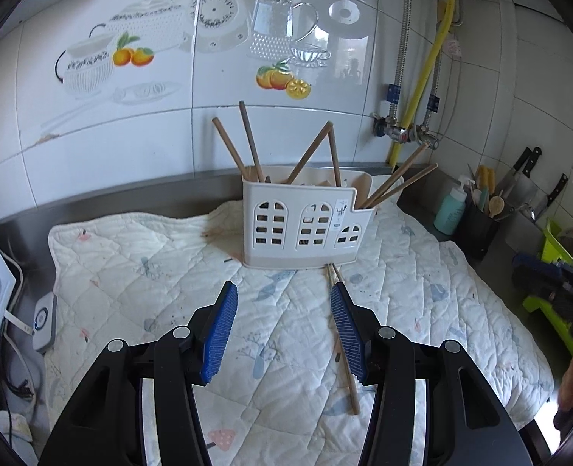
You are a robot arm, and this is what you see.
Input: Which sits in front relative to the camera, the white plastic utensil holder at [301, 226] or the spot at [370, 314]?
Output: the spot at [370, 314]
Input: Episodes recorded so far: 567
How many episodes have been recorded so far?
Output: 567 episodes
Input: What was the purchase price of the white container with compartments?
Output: The purchase price cannot be determined from the photo.
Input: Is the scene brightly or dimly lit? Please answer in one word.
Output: Brightly
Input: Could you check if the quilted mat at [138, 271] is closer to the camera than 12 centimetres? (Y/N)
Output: N
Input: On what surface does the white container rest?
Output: A patterned, light-coloured cloth
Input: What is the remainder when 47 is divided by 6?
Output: The remainder when 47 is divided by 6 is 5.
